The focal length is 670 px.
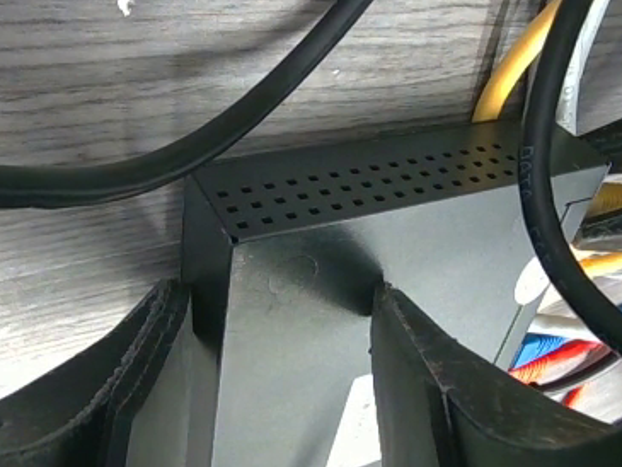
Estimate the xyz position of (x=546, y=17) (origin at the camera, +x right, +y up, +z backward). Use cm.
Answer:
(5.4, 4.9, -15.2)

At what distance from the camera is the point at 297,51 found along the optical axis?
0.417 ft

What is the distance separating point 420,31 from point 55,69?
3.07 inches

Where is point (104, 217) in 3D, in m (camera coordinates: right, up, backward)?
(-0.041, 0.003, -0.132)

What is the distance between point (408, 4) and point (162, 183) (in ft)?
0.209

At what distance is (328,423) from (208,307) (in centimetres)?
5.5

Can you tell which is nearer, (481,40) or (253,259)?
(253,259)

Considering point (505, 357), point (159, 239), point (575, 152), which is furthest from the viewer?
point (575, 152)

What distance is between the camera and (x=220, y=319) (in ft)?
0.431

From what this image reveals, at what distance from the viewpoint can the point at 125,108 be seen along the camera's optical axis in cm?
12.0

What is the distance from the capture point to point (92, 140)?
4.73 inches

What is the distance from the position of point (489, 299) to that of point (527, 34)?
0.066 m

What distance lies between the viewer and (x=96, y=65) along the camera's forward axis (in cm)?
11.2

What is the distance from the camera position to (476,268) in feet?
0.528

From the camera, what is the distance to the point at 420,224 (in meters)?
0.140

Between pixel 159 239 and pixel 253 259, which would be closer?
pixel 253 259

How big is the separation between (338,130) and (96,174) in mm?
59

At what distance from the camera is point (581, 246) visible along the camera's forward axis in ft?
0.624

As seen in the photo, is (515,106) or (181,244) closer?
(181,244)

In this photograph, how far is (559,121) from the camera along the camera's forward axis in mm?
179

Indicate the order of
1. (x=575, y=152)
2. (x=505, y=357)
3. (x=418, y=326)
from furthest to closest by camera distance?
(x=575, y=152), (x=418, y=326), (x=505, y=357)

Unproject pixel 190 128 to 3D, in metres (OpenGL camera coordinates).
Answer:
(-0.024, 0.021, -0.130)
